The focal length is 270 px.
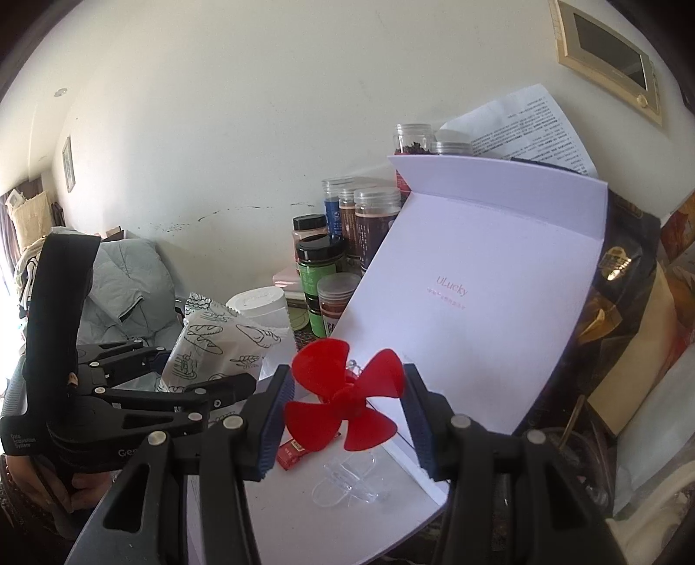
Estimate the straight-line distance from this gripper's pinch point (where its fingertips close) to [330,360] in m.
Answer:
0.03

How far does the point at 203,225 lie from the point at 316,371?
67.4 centimetres

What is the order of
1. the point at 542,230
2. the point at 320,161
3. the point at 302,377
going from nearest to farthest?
the point at 302,377
the point at 542,230
the point at 320,161

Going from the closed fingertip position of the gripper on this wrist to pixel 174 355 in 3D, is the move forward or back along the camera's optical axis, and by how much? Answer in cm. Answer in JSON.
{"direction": "forward", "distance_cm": 2.5}

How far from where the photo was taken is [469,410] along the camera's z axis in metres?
0.18

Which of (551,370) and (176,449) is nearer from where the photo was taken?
(176,449)

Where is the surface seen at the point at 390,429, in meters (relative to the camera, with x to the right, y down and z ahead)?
(0.018, 0.052, 0.099)

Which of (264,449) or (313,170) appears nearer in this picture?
(264,449)

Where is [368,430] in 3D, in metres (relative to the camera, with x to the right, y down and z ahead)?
(0.009, 0.051, 0.097)

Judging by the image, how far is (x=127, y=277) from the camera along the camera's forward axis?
24.65 inches

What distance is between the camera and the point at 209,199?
0.57m

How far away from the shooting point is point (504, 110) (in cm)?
25.4

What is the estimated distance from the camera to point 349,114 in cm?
36.6

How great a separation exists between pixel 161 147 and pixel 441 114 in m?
0.73

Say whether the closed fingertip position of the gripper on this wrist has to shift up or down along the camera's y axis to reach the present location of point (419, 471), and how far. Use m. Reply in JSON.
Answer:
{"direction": "down", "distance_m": 0.116}

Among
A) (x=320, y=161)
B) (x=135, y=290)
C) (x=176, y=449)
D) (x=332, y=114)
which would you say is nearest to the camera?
(x=176, y=449)

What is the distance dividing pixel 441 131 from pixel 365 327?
0.30 m

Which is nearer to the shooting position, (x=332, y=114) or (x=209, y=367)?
(x=209, y=367)

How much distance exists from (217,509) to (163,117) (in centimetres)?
86.9

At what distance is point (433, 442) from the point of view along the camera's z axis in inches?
2.65

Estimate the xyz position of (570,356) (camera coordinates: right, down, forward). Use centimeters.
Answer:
(17.9, 4.4, 15.2)

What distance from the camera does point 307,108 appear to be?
0.38 metres

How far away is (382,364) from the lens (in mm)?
99

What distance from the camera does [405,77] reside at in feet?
0.98

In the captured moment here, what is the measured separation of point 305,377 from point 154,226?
92.8 cm

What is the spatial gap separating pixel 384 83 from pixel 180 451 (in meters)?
0.48

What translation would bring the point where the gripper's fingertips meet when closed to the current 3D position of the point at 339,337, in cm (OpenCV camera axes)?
(-0.7, 0.6, 17.8)
